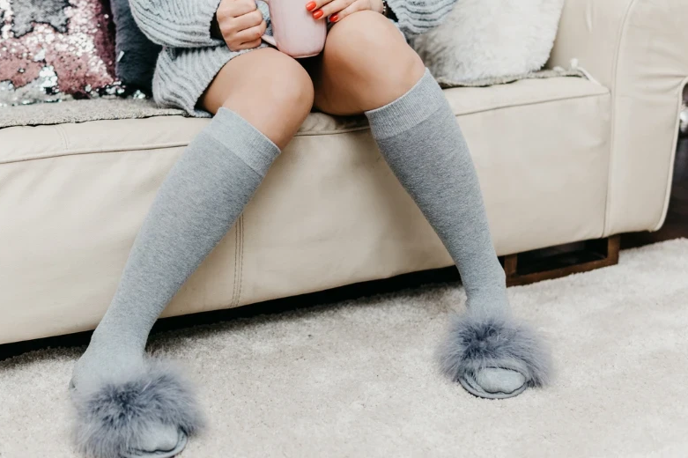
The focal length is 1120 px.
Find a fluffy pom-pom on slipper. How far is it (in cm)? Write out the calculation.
Position in the image: (494, 348)
Edges: (445, 341), (550, 357)
Size in pixels = sqrt((550 - 445)^2 + (357 - 341)^2) = 106 px
Physical size ≈ 13.0 cm
Distance = focal length * physical size / size in pixels = 1120 * 13.0 / 106 = 137.4 cm
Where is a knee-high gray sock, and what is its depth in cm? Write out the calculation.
Position in the image: (462, 234)
Edges: (409, 92), (512, 393)
Size in pixels = sqrt((512 - 409)^2 + (393 - 92)^2) = 318 px
Physical size ≈ 39.2 cm
Distance = focal length * physical size / size in pixels = 1120 * 39.2 / 318 = 138.1 cm
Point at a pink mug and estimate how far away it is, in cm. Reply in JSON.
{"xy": [293, 12], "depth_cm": 132.2}
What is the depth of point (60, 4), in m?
1.636
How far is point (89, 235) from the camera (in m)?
1.383
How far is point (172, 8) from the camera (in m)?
1.462
